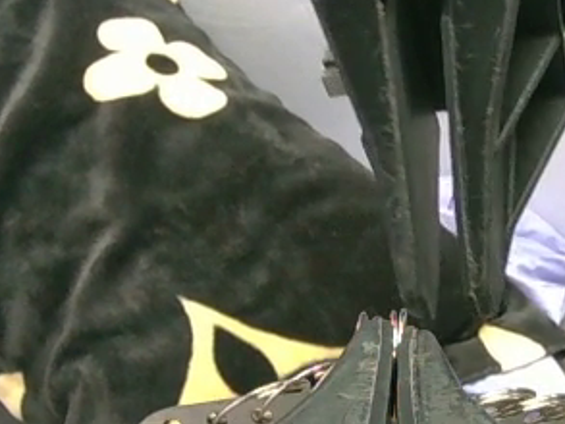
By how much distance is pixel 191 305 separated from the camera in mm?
467

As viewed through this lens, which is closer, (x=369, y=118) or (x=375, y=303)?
(x=369, y=118)

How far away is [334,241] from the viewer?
0.510 metres

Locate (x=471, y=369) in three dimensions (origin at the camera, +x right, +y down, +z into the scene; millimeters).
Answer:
(139, 116, 541)

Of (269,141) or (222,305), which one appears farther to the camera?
(269,141)

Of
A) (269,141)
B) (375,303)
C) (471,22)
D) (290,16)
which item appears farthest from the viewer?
(290,16)

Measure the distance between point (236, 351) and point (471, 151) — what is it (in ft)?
1.044

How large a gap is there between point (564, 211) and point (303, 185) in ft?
1.013

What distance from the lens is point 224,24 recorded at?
782 millimetres

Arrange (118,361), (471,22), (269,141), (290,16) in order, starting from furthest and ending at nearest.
(290,16) → (269,141) → (118,361) → (471,22)

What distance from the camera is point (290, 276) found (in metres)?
0.487

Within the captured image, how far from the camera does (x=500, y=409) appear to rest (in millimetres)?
152

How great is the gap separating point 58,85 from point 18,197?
0.078 metres

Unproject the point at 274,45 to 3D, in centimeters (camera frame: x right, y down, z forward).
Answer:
(-0.6, -16.4, 76.7)

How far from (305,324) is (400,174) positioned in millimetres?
317

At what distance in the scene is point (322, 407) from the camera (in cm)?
9.8

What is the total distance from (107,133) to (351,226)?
0.171 metres

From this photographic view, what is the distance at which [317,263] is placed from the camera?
497 millimetres

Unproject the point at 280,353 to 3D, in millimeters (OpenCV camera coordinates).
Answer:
(-1, 87, 466)

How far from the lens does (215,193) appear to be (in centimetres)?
50.6

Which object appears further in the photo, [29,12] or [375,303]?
[29,12]

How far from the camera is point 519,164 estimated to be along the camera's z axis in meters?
0.200

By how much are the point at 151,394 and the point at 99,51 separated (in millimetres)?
242
